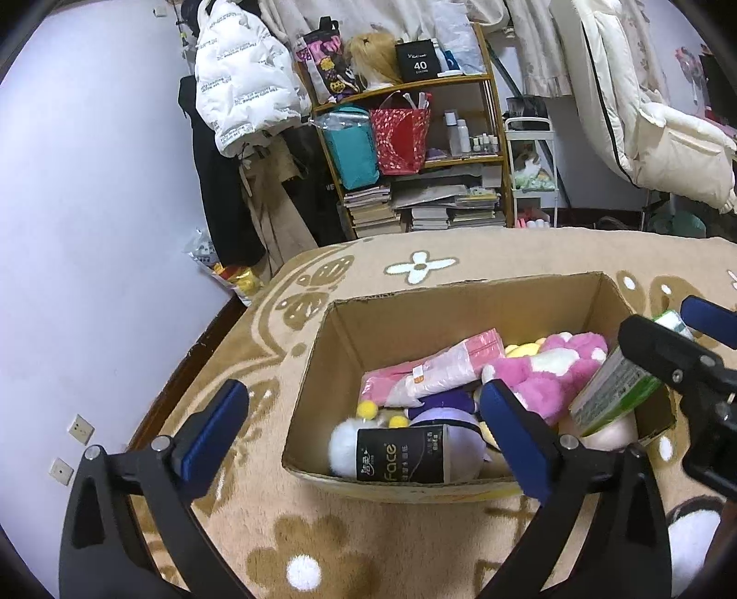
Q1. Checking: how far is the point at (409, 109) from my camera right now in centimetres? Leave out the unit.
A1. 78.6

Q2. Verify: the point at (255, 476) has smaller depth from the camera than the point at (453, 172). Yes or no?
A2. Yes

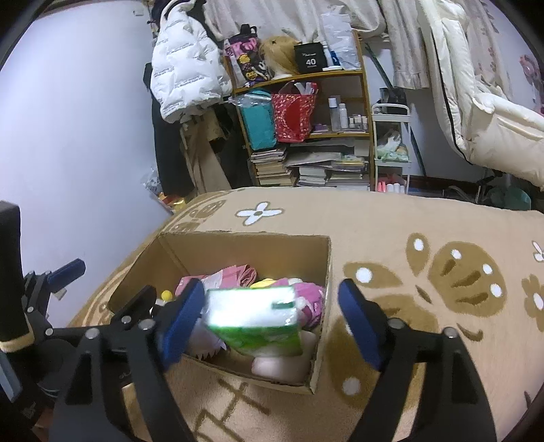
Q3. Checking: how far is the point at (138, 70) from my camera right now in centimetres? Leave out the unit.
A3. 87.5

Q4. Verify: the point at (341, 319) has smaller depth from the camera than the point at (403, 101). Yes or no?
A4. Yes

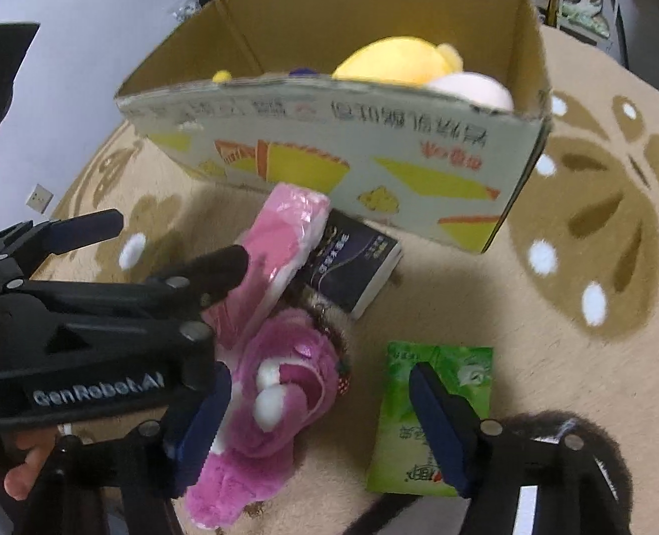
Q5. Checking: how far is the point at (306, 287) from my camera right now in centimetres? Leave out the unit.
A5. 18.7

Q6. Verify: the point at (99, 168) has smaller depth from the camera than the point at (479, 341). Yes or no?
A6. No

